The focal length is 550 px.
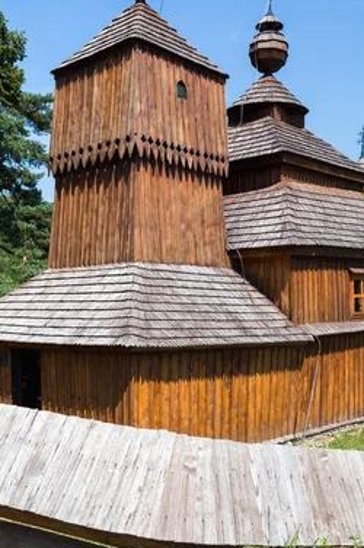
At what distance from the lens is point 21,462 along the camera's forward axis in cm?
559

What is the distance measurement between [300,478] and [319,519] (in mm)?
368

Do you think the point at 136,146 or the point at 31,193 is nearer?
the point at 136,146

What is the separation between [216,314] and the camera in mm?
11504

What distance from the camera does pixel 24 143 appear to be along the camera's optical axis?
86.0ft

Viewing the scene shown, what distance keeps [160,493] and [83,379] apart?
19.1ft

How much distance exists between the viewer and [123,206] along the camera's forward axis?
1178 cm

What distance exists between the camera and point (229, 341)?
1082 cm

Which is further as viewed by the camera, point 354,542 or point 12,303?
point 12,303

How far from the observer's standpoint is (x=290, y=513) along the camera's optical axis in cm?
497

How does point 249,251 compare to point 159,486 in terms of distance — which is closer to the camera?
point 159,486

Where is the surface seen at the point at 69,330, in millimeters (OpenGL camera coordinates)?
(-2142, -1053, -10428)

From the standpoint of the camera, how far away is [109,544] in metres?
4.92

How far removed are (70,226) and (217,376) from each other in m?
5.05

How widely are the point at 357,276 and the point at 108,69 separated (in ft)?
27.1

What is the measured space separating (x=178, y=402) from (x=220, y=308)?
2434 millimetres

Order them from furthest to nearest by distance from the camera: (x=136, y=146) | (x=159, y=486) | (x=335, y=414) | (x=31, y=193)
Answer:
(x=31, y=193) > (x=335, y=414) > (x=136, y=146) > (x=159, y=486)

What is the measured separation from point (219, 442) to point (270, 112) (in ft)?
46.0

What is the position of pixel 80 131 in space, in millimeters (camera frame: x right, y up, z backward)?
(-2395, 3369, -12794)

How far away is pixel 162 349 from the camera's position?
31.6ft

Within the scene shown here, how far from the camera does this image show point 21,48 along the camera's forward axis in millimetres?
22150

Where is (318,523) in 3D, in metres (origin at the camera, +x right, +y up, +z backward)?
(1.21, -2.21, -4.98)

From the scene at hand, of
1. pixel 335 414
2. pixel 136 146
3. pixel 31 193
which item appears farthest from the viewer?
pixel 31 193
